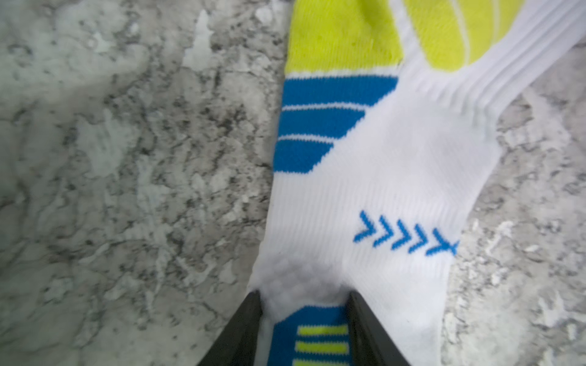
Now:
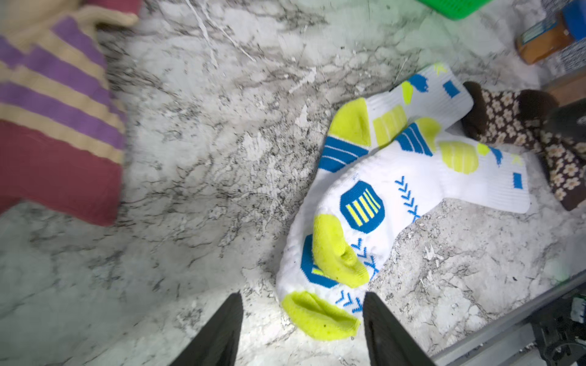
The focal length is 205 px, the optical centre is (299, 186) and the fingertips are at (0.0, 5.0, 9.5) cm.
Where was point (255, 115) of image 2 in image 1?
[90, 70]
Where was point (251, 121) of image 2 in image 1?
[86, 88]
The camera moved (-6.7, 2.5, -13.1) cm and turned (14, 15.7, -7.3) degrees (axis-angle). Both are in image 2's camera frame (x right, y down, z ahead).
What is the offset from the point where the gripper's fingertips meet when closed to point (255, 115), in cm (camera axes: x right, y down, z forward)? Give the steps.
In image 1: (90, 70)
Lens distortion: small
Corrected for the turn = (90, 70) rotated by (-14, -15.7, 7.3) degrees = (-2, 65)
Disparity in x = -2 - 255 = -257 px
Pixels from centre = -2 - 299 = -301 px
Depth = (focal length * move right - pixels from centre * move ahead) / disparity = (205 * (-6.7) - (-301) * (-13.1)) / (-257) = (-1373.5 - 3943.1) / (-257) = -5316.6 / (-257) = 20.7 cm
Right of the camera ≈ -4.5 cm
Down from the camera ≈ -6.7 cm
Offset = (right, down, depth) - fingertips = (-4.5, -6.7, 20.7) - (0.0, 5.0, 9.5) = (-4.5, -11.7, 11.2) cm
Between the fingers? no
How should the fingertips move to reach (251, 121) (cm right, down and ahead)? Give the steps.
In image 1: (86, 88)
Lens distortion: small
Corrected for the turn = (86, 88) rotated by (-14, -15.7, 7.3) degrees = (-19, 82)
Disparity in x = -19 - 251 = -270 px
Pixels from centre = -19 - 299 = -318 px
Depth = (focal length * move right - pixels from centre * move ahead) / disparity = (205 * (-6.7) - (-318) * (-13.1)) / (-270) = (-1373.5 - 4165.8) / (-270) = -5539.3 / (-270) = 20.5 cm
Right of the camera ≈ -4.8 cm
Down from the camera ≈ -6.1 cm
Offset = (right, down, depth) - fingertips = (-4.8, -6.1, 20.5) - (0.0, 5.0, 9.5) = (-4.8, -11.1, 11.0) cm
Between the fingers? no
